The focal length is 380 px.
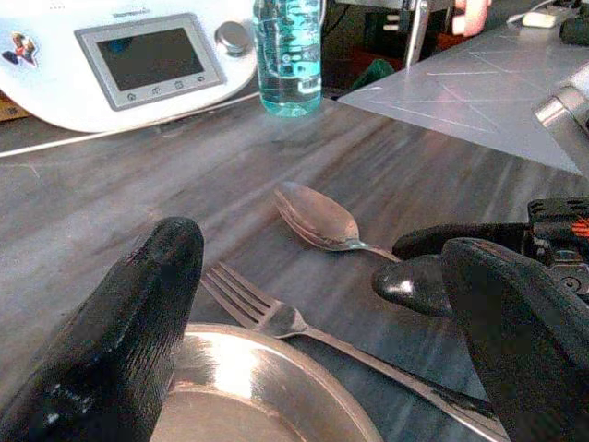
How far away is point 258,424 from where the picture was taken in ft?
0.485

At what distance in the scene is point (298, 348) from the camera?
0.188 meters

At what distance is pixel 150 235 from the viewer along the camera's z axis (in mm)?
86

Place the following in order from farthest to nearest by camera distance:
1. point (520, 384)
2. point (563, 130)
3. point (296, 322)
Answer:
point (296, 322) → point (563, 130) → point (520, 384)

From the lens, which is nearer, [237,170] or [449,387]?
[449,387]

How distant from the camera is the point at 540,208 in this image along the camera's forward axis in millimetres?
167

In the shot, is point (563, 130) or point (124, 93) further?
point (124, 93)

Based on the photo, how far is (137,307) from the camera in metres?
0.063

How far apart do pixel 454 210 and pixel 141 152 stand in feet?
0.945

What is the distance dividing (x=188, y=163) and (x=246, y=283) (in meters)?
0.166

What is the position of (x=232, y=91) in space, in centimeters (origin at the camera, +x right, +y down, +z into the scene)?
(-7.0, -14.5, 42.0)

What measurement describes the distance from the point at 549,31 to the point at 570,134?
0.760 meters

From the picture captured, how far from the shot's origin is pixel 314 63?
39.4cm

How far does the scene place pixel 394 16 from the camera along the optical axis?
56.4cm

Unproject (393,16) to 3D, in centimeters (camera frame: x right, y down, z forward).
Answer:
(15.0, -31.1, 56.4)

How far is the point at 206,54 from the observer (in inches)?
16.14

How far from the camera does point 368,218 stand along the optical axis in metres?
0.273

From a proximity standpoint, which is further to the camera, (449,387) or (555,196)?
(555,196)

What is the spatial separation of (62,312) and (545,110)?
0.858 feet

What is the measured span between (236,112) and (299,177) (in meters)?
0.163

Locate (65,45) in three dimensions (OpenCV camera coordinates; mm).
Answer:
(-214, -163, 348)

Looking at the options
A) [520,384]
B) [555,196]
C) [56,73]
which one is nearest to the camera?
[520,384]

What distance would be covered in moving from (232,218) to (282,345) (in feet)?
0.454
